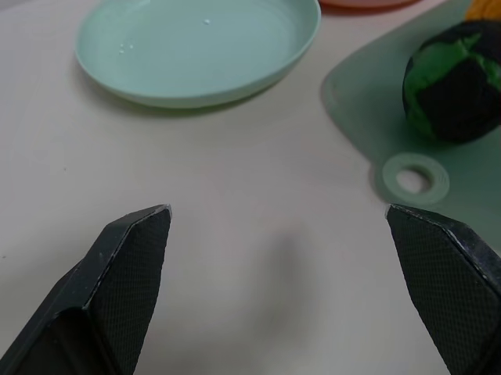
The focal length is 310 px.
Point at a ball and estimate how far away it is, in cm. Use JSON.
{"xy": [454, 80], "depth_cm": 14.7}
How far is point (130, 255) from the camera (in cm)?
7.0
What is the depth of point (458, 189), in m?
0.16
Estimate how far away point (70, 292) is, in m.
0.06
